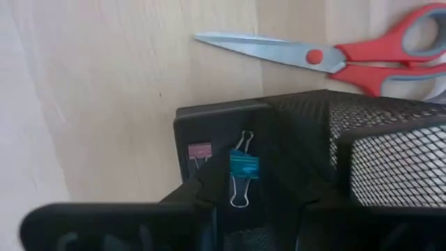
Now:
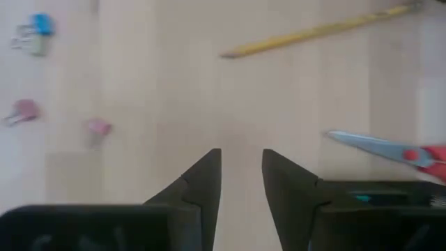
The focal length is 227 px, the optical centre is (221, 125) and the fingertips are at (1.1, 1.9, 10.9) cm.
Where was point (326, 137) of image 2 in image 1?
[195, 42]
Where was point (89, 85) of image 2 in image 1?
out of view
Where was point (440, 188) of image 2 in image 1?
[347, 96]
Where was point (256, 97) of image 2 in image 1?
out of view
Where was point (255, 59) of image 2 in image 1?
out of view
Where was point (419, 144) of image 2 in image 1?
[329, 43]
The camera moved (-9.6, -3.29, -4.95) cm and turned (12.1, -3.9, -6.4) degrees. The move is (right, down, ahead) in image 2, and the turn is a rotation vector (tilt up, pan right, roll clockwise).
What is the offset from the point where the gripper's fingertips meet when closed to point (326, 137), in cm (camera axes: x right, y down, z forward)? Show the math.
Same point in image 1: (195, 42)
Lens distortion: small
With the camera's turn undone = (195, 42) rotated by (-12.1, 3.9, 6.4) degrees = (218, 92)
Disparity in x = 218 - 326 = -108 px
Pixels from centre = 218 - 221 = -3 px
Depth = (focal length × move right - pixels from centre × move ahead) / disparity = (227 × (-9.6) - (-3) × (-4.95)) / (-108) = (-2179.2 - 14.85) / (-108) = -2194.05 / (-108) = 20.3 cm
Right of the camera = (x - centre x) × depth / focal length = (326 - 221) × 20.3 / 227 = 9.4 cm
Down from the camera = (y - centre y) × depth / focal length = (137 - 125) × 20.3 / 227 = 1.1 cm
From the fingertips = (right, down, depth) - fingertips = (9.4, 1.1, 20.3) - (1.1, 1.9, 10.9) = (8.3, -0.8, 9.4) cm
Between the fingers? no
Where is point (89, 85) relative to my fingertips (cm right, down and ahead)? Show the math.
Same point in image 1: out of view, so can't triangulate
Depth by eye ≈ 18.7 cm
Right of the camera = (x - centre x) × depth / focal length = (89 - 221) × 18.7 / 227 = -10.9 cm
Down from the camera = (y - centre y) × depth / focal length = (85 - 125) × 18.7 / 227 = -3.3 cm
From the fingertips = (right, down, depth) - fingertips = (-10.9, -3.3, 18.7) - (1.1, 1.9, 10.9) = (-12.0, -5.2, 7.8) cm
Between the fingers? no
